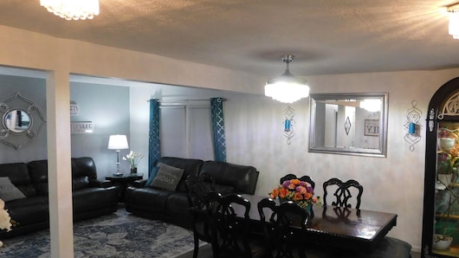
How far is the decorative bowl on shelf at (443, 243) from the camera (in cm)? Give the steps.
Edge pixels: (433, 242), (451, 242)
Real size ~ 22.5 cm
Size in the image = 451 - 433 = 18 px
Focal length ~ 370 px
Distance from the camera = focal length * real size / size in the image = 370 * 22.5 / 18 = 462.5 cm
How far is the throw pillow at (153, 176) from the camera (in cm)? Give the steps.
Edge pixels: (157, 165), (147, 186)
Real size ~ 42.6 cm
Size in the image = sqrt((157 - 147)**2 + (186 - 165)**2) = 23 px
Distance from the camera = focal length * real size / size in the image = 370 * 42.6 / 23 = 685.3 cm
